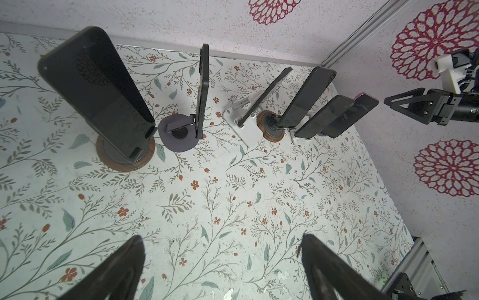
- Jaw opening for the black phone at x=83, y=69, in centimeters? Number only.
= 7.0
